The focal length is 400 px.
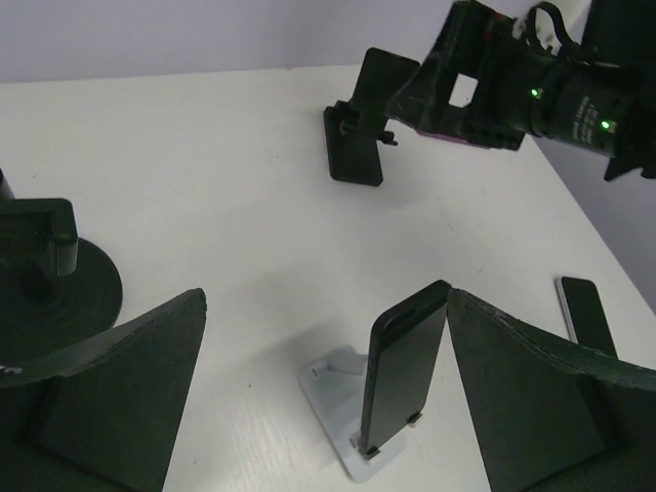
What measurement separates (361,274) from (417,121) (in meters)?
0.17

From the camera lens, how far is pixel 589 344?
20.96 inches

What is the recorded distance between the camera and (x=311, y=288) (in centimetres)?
41.8

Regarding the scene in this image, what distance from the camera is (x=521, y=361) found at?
0.09 metres

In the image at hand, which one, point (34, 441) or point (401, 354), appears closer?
point (34, 441)

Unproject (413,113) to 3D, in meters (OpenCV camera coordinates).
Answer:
(0.074, -0.124, 0.359)

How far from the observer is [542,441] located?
0.08 meters

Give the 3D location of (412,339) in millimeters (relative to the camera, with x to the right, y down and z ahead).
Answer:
(55, 58, 268)

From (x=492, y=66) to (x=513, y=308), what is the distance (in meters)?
0.31

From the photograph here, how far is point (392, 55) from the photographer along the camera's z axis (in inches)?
16.86

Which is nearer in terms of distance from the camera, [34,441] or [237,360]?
[34,441]

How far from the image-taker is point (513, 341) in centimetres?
9.7

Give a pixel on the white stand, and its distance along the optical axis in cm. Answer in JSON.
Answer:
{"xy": [328, 394], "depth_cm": 37.6}

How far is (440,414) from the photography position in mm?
412

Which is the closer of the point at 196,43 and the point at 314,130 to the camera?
the point at 196,43

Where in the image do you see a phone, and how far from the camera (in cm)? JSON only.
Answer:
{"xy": [402, 374], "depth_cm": 28.5}

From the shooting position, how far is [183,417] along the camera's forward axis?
32.6 cm

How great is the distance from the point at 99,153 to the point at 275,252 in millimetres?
199

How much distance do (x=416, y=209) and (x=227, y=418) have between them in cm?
33.6
